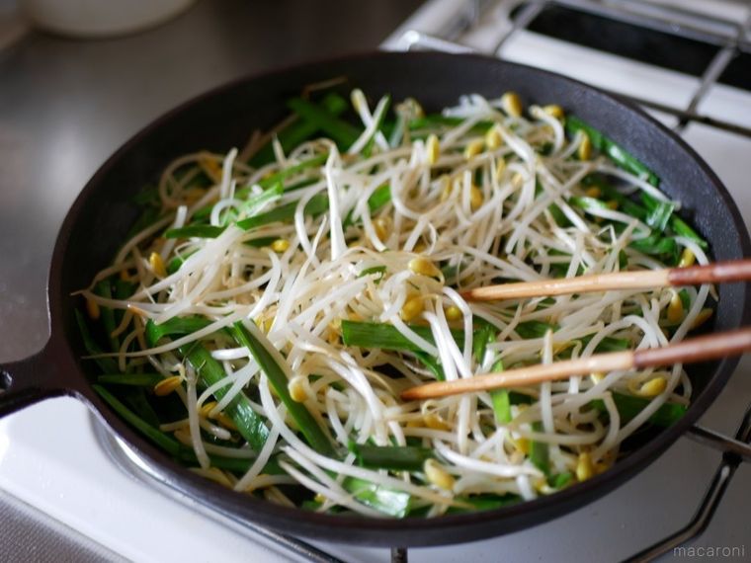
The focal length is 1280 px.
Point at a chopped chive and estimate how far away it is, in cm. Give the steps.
Position in the image: (283, 389)
Edges: (237, 322), (329, 454)
Apparent size = √((329 - 237)² + (454 - 322)²) = 161 px
Physical size ≈ 5.8 cm
Distance from the camera = focal length × physical size / apparent size = 1280 × 5.8 / 161 = 46.1 cm
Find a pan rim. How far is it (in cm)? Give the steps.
Position in the image: (349, 521)
Edges: (52, 323), (714, 392)
Apparent size = √((714 - 52)² + (392 - 323)²) = 666 px
Physical size ≈ 21.0 cm
Distance from the camera = focal length × physical size / apparent size = 1280 × 21.0 / 666 = 40.4 cm
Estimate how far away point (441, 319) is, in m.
0.476
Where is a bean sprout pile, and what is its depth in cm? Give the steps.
Position in the image: (380, 307)
Edges: (84, 332), (707, 287)
Apparent size = √((707 - 84)² + (332 - 287)²) = 625 px
Physical size ≈ 24.0 cm
Distance from the camera = focal length × physical size / apparent size = 1280 × 24.0 / 625 = 49.2 cm
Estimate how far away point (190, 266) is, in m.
0.512
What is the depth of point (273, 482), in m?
0.453
